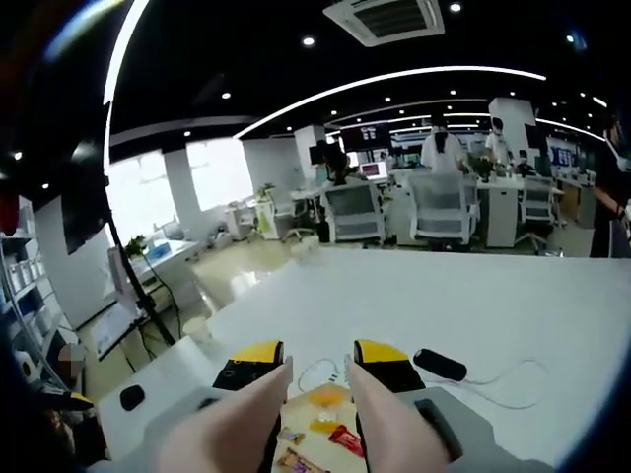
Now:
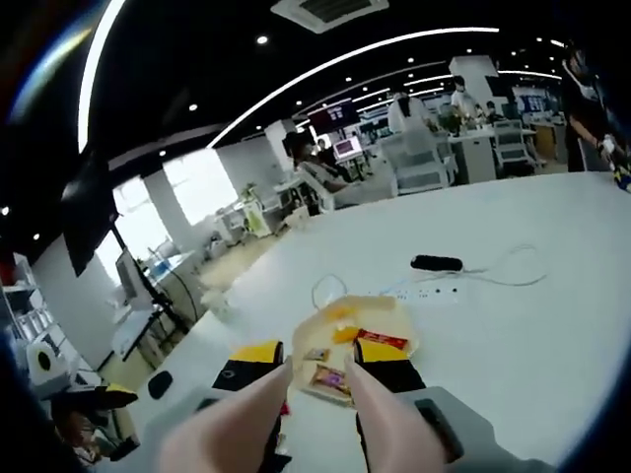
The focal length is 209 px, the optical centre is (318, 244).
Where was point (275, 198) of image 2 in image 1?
[290, 205]
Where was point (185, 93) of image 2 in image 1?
[221, 79]
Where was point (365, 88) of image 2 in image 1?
[402, 111]
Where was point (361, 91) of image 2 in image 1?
[397, 113]
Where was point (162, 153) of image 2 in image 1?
[186, 133]
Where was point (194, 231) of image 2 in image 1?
[203, 217]
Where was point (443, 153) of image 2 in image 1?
[469, 198]
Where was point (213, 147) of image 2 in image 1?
[239, 138]
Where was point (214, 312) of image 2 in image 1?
[196, 342]
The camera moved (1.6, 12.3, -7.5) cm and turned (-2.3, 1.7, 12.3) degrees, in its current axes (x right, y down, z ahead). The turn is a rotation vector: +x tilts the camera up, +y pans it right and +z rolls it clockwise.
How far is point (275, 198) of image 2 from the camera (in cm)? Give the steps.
In image 1: (290, 205)
Lens distortion: small
Without the rotation = (290, 205) rotated by (2.3, -1.7, -12.3) degrees = (275, 204)
Disparity in y = 204 − 198 = 6 px, too small to triangulate
Estimated depth ≈ 365.1 cm
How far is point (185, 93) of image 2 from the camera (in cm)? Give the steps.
In image 1: (221, 79)
Lens distortion: too large to triangulate
Estimated depth ≈ 208.9 cm
